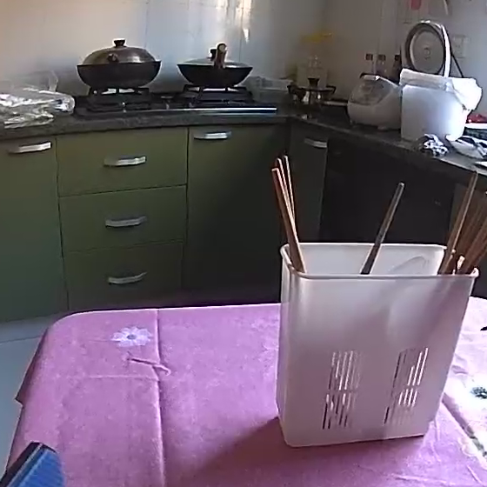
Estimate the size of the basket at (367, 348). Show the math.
Actual size ≈ 15.3 cm
Opposite edges: (374, 439), (376, 258)
Size in pixels = √((376 − 374)² + (439 − 258)²) = 181 px
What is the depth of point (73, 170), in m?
1.695
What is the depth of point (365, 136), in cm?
159.3
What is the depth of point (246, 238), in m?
2.131
